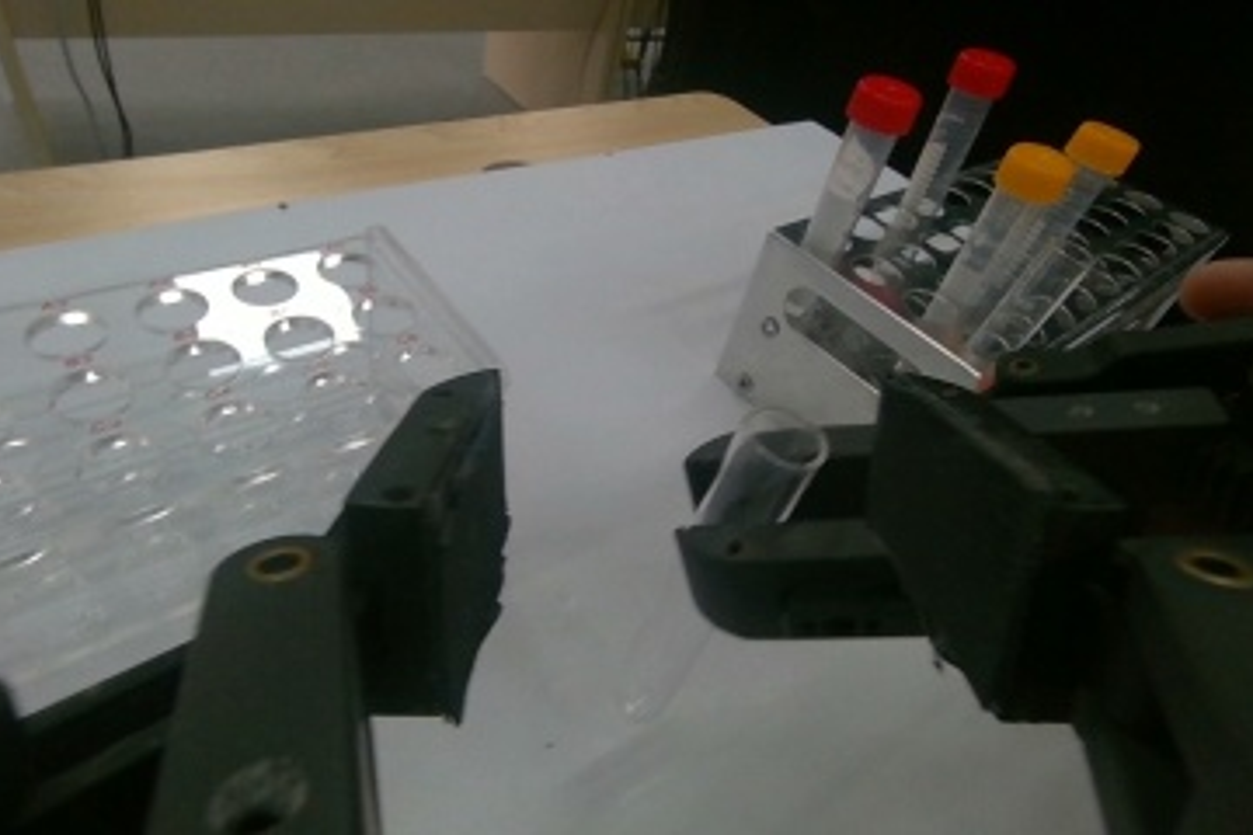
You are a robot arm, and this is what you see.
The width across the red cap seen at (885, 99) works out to 0.020 m.
